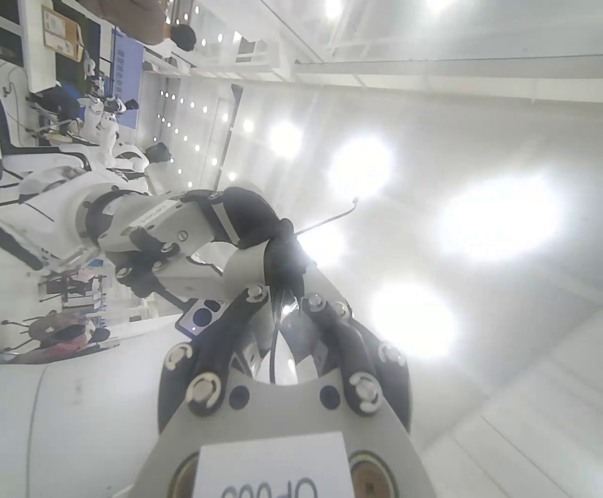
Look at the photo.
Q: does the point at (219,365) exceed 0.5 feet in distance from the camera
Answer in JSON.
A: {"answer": false}
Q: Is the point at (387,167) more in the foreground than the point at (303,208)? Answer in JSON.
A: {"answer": true}
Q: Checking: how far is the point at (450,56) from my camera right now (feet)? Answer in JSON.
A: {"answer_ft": 10.4}
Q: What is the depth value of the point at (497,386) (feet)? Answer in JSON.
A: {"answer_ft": 10.9}
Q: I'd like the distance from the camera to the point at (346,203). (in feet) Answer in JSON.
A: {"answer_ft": 14.1}
